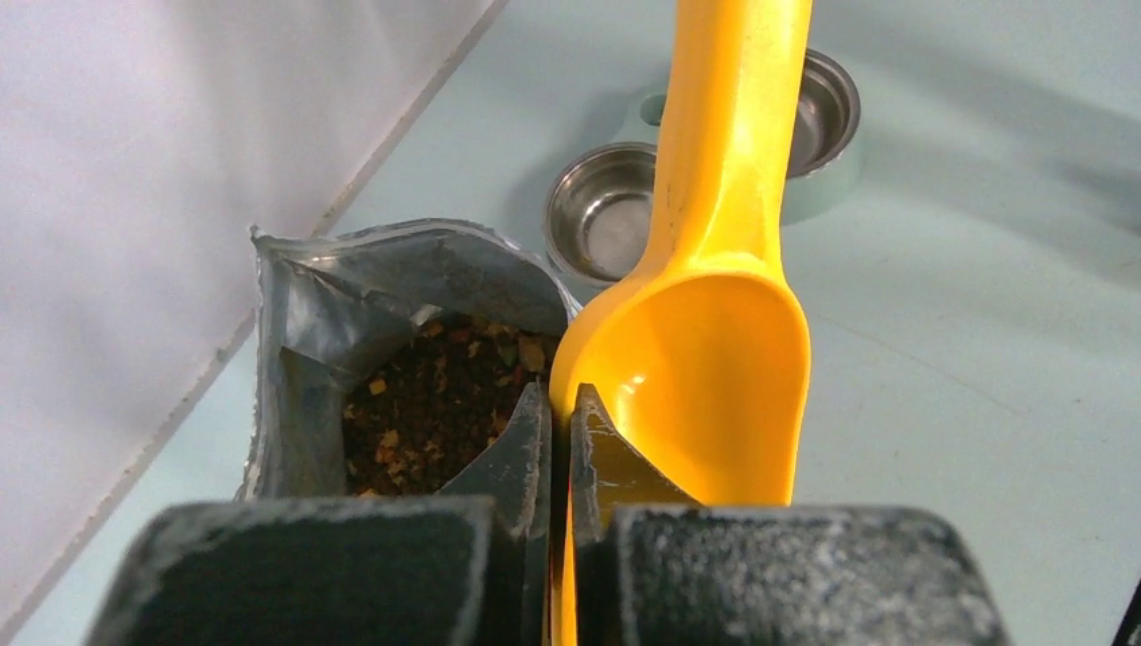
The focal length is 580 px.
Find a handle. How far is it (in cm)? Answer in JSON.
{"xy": [743, 39], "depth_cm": 10.4}
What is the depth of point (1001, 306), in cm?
44.2
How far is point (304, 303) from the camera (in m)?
0.251
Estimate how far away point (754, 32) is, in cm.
10.4
